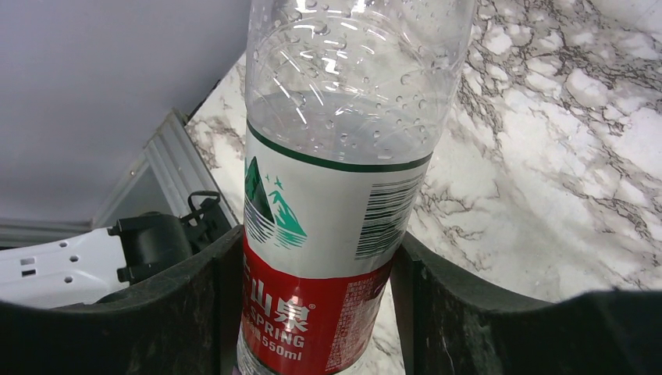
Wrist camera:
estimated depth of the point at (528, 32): 12.7 in.
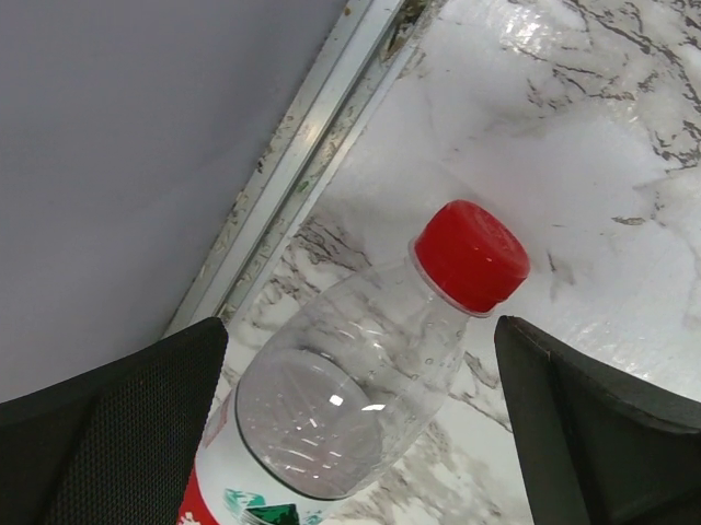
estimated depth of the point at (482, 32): 5.8 in.
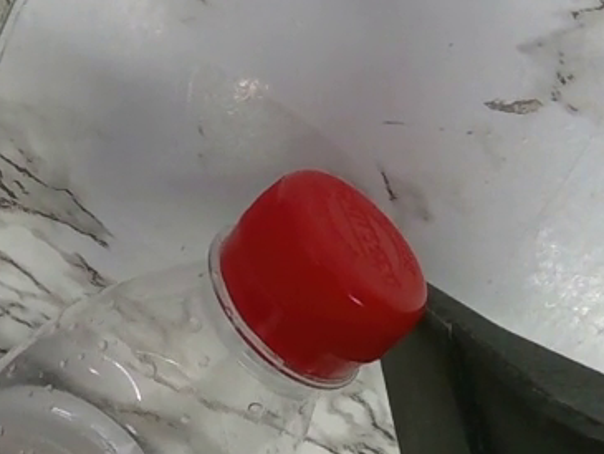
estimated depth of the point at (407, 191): 5.7 in.
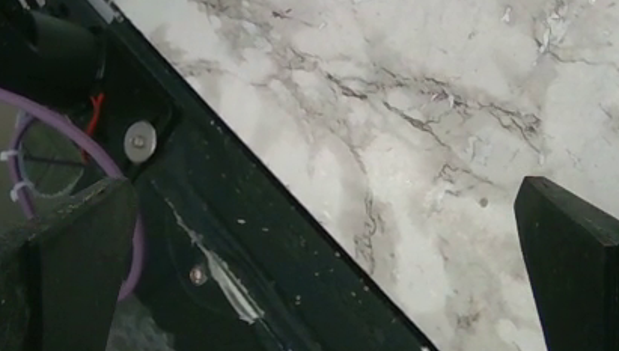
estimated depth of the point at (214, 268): 16.0 in.
